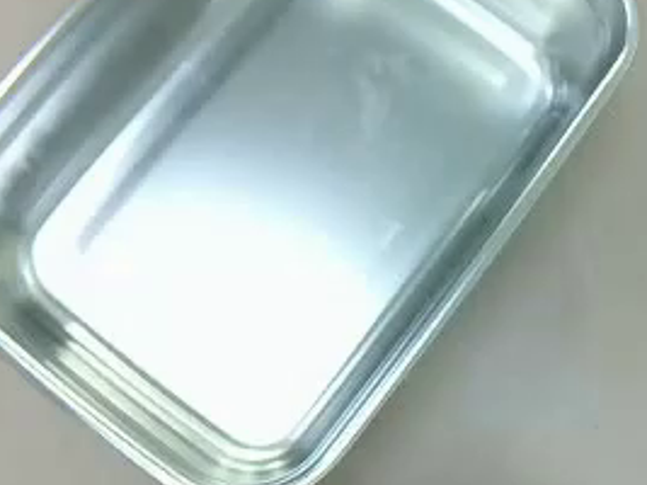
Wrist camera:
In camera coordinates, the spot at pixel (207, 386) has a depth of 254 mm.
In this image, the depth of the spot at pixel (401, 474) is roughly 251 mm.
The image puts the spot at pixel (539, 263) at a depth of 267 mm.
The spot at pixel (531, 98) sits 274 mm from the camera.
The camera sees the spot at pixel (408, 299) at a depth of 259 mm.
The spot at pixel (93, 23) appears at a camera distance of 228 mm.
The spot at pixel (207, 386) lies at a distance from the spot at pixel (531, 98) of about 136 mm.
